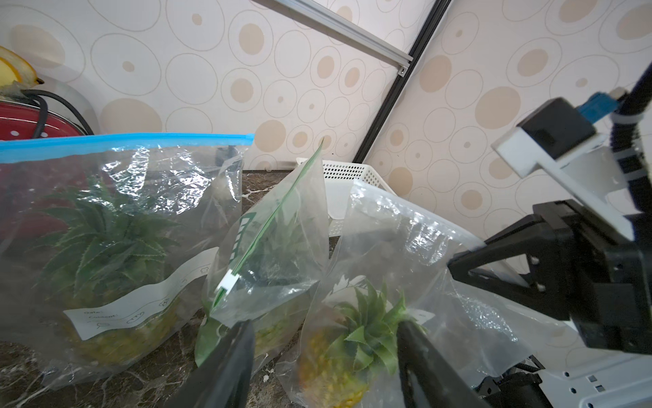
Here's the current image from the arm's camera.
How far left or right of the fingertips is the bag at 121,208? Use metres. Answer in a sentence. Measured left/right from the fingertips, the bag at 121,208 sits 0.16 m left.
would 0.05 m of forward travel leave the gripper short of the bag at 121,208 yep
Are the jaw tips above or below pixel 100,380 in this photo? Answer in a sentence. The jaw tips appear above pixel 100,380 in the photo.
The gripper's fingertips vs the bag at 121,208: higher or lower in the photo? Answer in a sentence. In the photo, the gripper's fingertips appear lower than the bag at 121,208.
